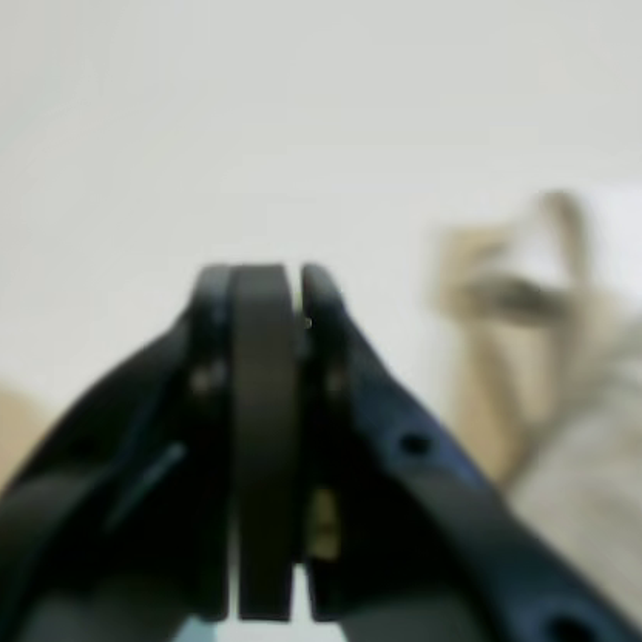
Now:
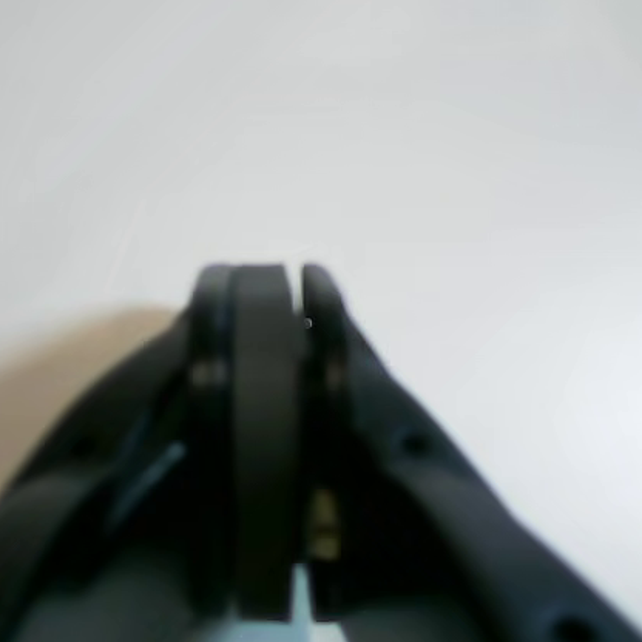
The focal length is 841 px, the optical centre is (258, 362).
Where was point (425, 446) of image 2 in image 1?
on the gripper
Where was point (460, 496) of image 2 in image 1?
on the gripper
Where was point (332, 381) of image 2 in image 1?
on the gripper
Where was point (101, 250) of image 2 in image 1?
out of view
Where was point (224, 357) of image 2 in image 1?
on the gripper
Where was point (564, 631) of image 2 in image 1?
on the gripper
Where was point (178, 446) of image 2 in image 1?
on the gripper
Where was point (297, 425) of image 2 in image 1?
on the gripper
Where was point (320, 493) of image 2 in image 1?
on the gripper
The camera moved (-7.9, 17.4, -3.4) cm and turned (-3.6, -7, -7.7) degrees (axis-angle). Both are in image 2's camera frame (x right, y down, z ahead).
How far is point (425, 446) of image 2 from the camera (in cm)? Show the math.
In image 1: it moves with the camera, so can't triangulate
Estimated depth ~ 8.8 cm
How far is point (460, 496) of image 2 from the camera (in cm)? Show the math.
In image 1: it moves with the camera, so can't triangulate
Estimated depth ~ 7.9 cm
